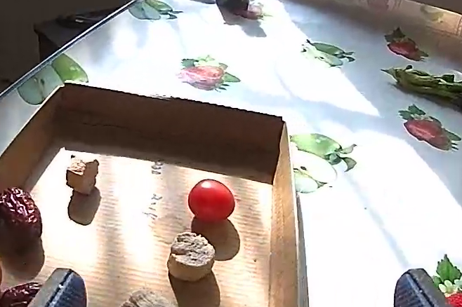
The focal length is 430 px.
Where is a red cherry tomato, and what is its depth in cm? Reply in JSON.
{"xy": [209, 199], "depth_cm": 29.1}
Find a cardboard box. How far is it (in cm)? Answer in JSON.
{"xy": [155, 148], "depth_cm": 35.9}
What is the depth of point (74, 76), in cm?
42.3
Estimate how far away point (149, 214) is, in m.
0.30
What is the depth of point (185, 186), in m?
0.33
